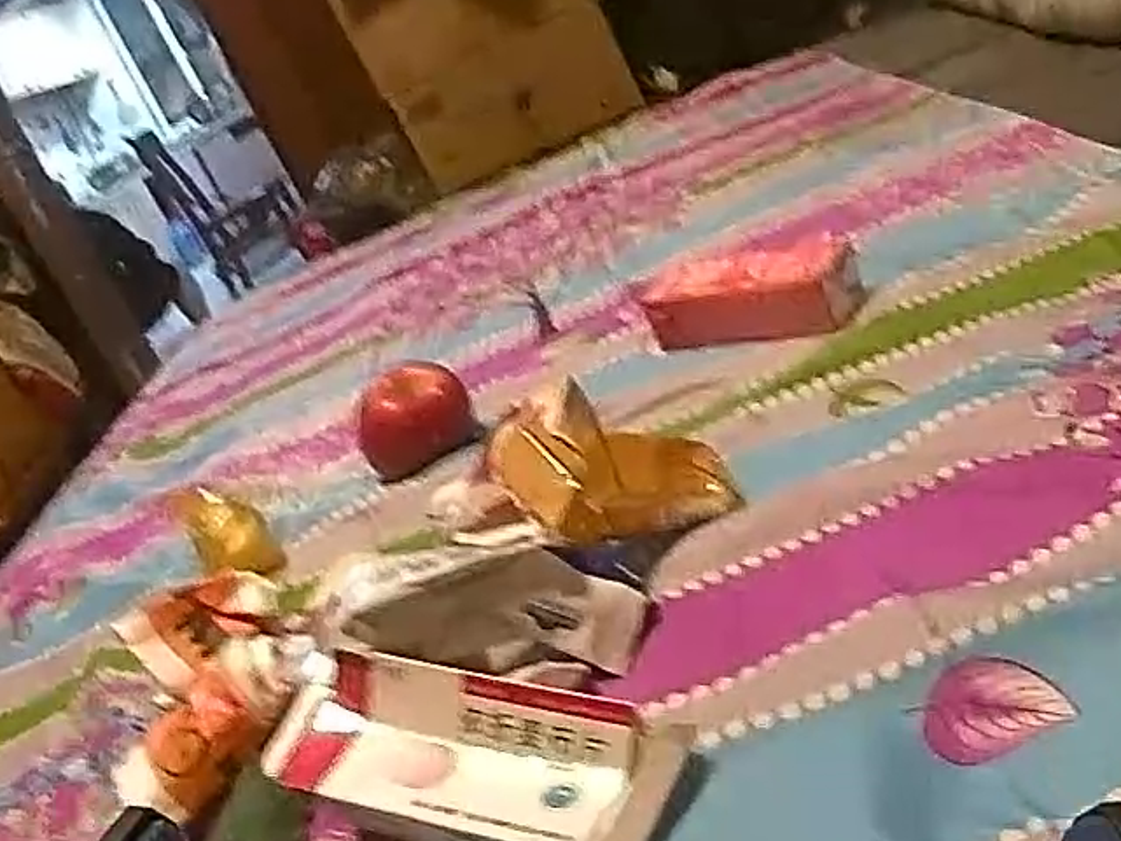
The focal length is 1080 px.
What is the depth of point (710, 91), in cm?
137.7
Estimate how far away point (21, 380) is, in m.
1.874
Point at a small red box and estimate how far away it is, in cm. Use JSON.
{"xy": [786, 291], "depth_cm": 62.3}
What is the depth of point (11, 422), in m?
1.771
